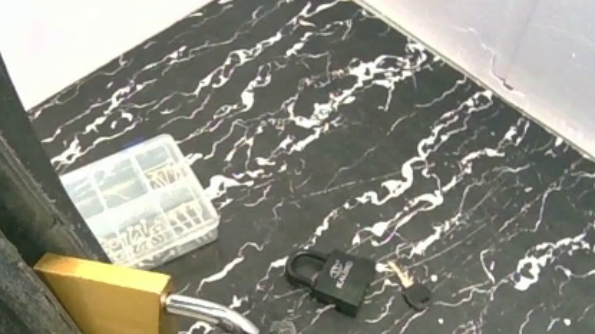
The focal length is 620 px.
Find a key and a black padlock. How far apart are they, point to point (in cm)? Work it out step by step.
Key: pixel (417, 297), depth ≈ 63.6 cm
Black padlock: pixel (346, 273), depth ≈ 62.5 cm
Gap across the image ≈ 7.9 cm
Depth gap = 63.6 - 62.5 = 1.1 cm
Straight-line distance = sqrt(gap across the image^2 + depth gap^2) = sqrt(7.9^2 + 1.1^2) = 8.0 cm
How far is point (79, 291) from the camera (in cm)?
13.6
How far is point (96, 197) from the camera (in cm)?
66.7
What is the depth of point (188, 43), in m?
0.84
